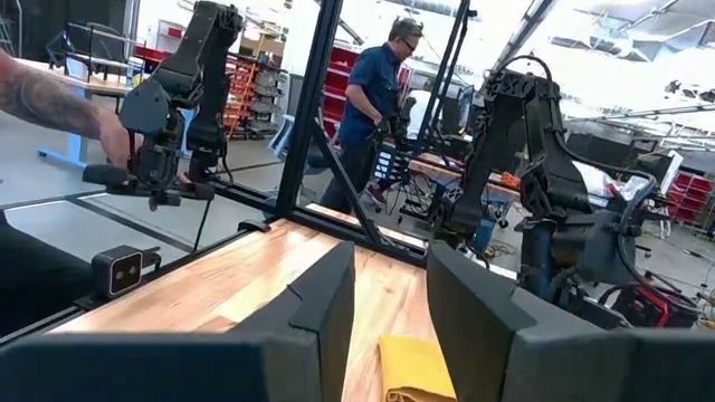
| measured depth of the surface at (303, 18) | 4.650 meters |
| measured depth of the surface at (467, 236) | 0.728 meters |
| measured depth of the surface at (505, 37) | 4.237 meters |
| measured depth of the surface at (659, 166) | 3.402 meters |
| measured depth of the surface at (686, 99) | 3.972 meters |
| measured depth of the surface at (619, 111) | 4.213 meters |
